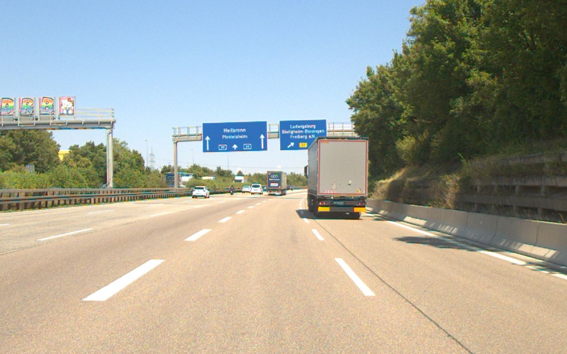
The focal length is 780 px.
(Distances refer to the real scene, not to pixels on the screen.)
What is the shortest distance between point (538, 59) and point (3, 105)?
2314 inches

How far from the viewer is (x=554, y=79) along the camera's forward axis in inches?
1072

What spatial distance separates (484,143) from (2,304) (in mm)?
27551

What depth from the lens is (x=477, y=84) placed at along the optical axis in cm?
3611

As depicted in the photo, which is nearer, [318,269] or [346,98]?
[318,269]

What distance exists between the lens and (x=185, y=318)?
30.1ft

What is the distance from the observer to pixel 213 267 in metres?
15.2

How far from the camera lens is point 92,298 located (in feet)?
34.9

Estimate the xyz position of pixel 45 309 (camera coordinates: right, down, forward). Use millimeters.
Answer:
(-2972, 1586, 9656)

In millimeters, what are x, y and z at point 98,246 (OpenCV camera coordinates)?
(-4678, 1661, 19556)

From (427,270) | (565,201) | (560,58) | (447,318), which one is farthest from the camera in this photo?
(560,58)

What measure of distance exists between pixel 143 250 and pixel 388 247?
6.48m

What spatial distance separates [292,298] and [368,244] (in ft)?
35.5

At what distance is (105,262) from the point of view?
15.8 m

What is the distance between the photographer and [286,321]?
9.19 m

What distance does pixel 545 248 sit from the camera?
59.9ft

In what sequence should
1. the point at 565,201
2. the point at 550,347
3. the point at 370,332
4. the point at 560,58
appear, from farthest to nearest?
1. the point at 560,58
2. the point at 565,201
3. the point at 370,332
4. the point at 550,347

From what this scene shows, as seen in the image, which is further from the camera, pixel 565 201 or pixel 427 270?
pixel 565 201

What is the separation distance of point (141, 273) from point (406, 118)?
1866 inches

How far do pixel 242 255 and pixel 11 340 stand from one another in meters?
10.2

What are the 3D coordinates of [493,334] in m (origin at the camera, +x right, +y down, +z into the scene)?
(2.26, 1.62, 8.46)

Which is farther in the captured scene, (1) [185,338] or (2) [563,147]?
(2) [563,147]

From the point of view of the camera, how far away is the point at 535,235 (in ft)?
63.1
